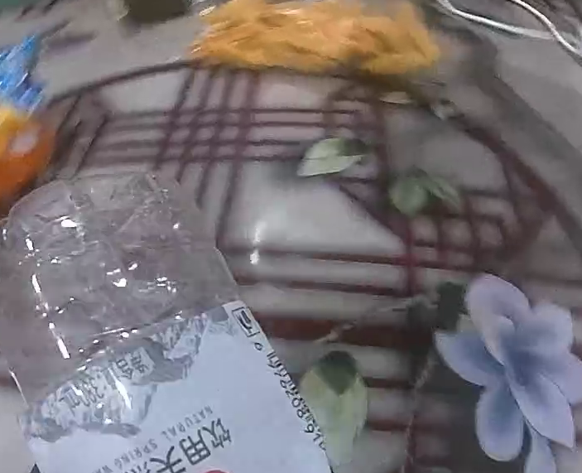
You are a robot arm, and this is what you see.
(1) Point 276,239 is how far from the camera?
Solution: About 23.4 cm
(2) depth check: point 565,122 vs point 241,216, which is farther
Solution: Point 565,122
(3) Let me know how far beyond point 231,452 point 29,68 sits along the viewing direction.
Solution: About 16.2 cm
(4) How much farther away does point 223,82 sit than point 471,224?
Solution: About 9.0 cm
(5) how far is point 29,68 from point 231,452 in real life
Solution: About 25.1 cm
